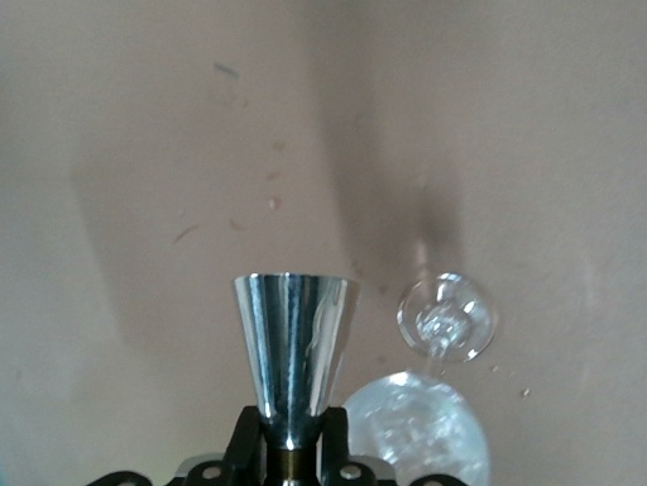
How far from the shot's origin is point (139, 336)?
46.6cm

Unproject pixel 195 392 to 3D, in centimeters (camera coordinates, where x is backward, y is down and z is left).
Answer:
(-46.7, 14.6, 12.4)

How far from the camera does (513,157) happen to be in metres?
0.294

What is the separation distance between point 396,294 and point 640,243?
154mm

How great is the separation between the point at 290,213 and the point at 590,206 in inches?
7.70

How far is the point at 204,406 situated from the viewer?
18.52 inches

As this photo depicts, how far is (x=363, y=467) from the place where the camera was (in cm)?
11.7

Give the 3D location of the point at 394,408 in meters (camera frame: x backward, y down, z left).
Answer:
(-0.231, 0.079, -0.034)

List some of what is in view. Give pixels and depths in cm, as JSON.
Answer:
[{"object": "metal cone", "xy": [295, 347], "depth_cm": 13.6}]

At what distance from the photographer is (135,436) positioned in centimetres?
52.8

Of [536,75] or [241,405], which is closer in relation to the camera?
[536,75]

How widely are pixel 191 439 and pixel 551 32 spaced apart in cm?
46.8

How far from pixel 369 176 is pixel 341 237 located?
0.162 ft

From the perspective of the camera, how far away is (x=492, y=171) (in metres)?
0.301

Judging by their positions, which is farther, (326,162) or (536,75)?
(326,162)

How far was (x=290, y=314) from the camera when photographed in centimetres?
13.6

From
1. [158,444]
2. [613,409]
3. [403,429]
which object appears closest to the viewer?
[403,429]

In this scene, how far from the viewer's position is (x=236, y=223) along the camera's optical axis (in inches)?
14.96
